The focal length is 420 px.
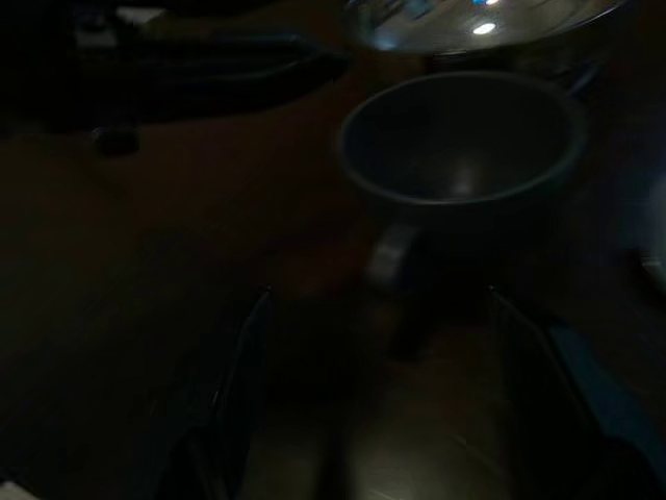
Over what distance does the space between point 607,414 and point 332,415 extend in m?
0.109

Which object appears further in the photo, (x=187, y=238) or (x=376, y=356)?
(x=187, y=238)

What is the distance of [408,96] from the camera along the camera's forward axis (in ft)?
0.664

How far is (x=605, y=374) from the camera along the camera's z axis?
0.073m

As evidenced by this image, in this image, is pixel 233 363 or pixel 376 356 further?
pixel 376 356

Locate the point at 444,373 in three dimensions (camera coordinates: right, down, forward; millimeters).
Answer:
(42, 50, 160)

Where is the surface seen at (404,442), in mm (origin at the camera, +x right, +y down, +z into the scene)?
(25, 70, 147)

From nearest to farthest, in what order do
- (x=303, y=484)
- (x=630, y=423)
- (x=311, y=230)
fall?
(x=630, y=423) < (x=303, y=484) < (x=311, y=230)

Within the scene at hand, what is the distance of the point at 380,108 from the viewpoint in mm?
201

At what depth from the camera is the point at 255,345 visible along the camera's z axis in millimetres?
88

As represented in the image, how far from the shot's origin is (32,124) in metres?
0.126

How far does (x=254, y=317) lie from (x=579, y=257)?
15.1 cm

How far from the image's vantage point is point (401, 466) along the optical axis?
5.63 inches

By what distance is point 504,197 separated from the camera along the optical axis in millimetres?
137

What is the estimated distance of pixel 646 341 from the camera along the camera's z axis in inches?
5.95

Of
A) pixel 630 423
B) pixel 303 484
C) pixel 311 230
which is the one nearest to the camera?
pixel 630 423

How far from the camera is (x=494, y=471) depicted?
135mm

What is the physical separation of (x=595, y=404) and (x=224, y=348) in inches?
2.55

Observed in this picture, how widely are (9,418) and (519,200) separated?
24.8 centimetres

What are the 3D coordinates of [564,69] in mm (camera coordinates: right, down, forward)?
(118, -89, 214)

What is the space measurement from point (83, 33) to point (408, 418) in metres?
0.160

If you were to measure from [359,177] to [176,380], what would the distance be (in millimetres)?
114

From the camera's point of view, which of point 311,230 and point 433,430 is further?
point 311,230
